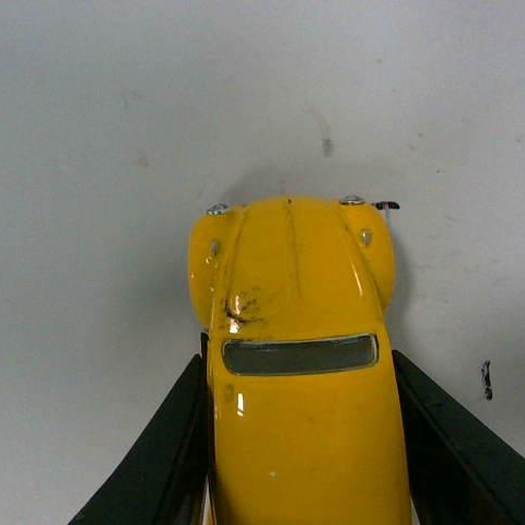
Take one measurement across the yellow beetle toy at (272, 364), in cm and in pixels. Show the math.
Physical span ~ 3.4 cm
Endpoints: (206, 369), (391, 356)
Span in pixels = sqrt((391 - 206)**2 + (369 - 356)**2) = 185 px
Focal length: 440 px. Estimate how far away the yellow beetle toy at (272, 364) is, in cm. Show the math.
Distance from the camera = focal length * physical span / span in pixels = 440 * 3.4 / 185 = 8.1 cm
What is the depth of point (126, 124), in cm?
12.5
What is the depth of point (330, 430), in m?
0.07
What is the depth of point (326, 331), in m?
0.08
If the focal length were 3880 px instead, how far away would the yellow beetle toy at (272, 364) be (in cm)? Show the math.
Distance from the camera = focal length * physical span / span in pixels = 3880 * 3.4 / 185 = 71.3 cm
